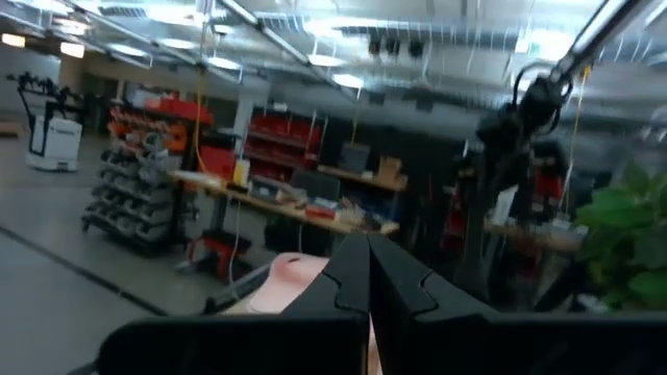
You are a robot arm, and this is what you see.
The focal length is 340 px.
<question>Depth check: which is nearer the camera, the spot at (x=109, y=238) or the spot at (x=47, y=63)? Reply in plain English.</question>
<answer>The spot at (x=109, y=238) is nearer the lens.</answer>
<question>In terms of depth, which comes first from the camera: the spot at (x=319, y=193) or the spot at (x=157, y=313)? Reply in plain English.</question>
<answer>The nearer one is the spot at (x=157, y=313).</answer>
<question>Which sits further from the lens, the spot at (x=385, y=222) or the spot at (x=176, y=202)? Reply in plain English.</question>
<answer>I think the spot at (x=176, y=202).</answer>
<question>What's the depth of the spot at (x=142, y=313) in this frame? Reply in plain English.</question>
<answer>Somewhere near 7.2 ft.</answer>
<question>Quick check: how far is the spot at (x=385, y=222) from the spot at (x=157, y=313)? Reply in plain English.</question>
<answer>approx 5.6 ft</answer>
